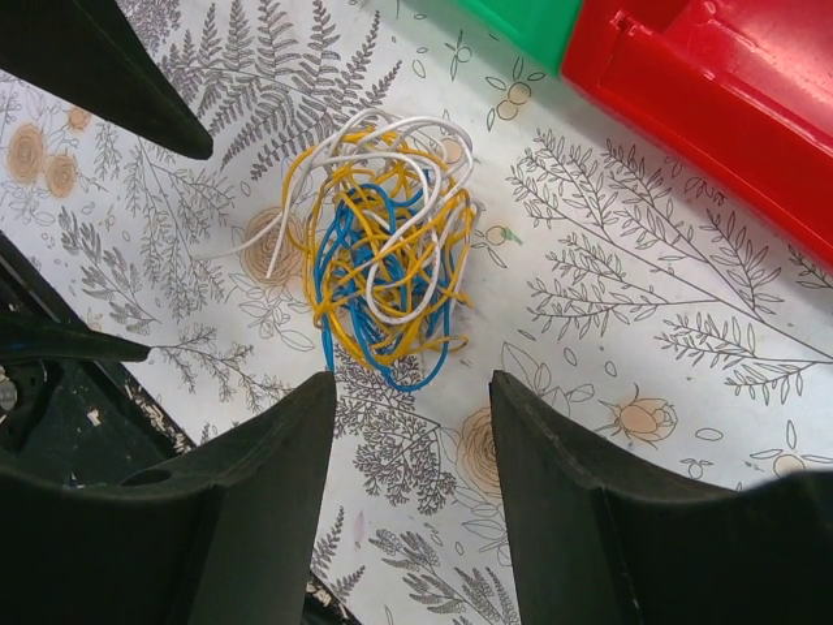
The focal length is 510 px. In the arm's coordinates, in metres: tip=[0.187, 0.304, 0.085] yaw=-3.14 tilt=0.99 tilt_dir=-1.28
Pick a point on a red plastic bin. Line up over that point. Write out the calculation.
Red plastic bin: at (724, 81)
Where the gripper would land: (480, 372)
Gap right in the image ≈ 0.085 m
Gap up in the image ≈ 0.084 m
Image right, in the arm's axes = (cos(yaw), sin(yaw)) = (cos(-3.14), sin(-3.14)) = (-1.000, -0.002)
Image up, in the arm's axes = (-sin(yaw), cos(yaw)) = (0.002, -1.000)
Move = gap right × image right + gap up × image up = 0.085 × (-1.000, -0.002) + 0.084 × (0.002, -1.000) = (-0.085, -0.084) m
Target = tip + move = (0.187, 0.304) + (-0.085, -0.084) = (0.102, 0.220) m
Distance to move = √((-0.085)² + (-0.084)²) = 0.120 m
Already lined up (within 0.02 m)? 0.120 ≥ 0.02, so no
